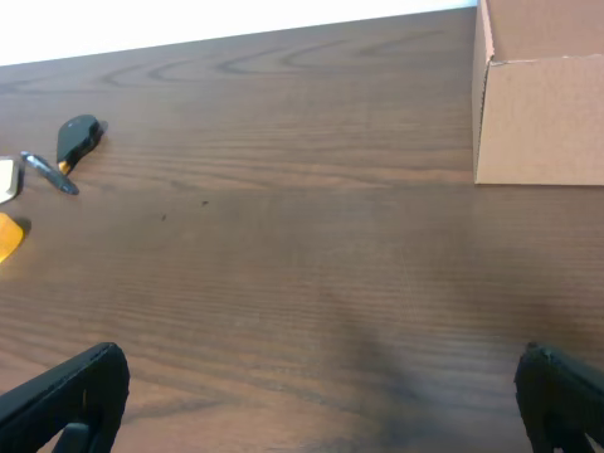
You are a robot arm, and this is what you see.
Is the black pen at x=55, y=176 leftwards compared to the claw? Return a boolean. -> true
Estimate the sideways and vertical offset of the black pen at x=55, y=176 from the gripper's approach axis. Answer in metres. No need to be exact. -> 0.28 metres left and 0.06 metres down
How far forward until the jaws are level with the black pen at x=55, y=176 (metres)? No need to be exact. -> 0.33 metres
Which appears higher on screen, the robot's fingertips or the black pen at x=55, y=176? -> the black pen at x=55, y=176
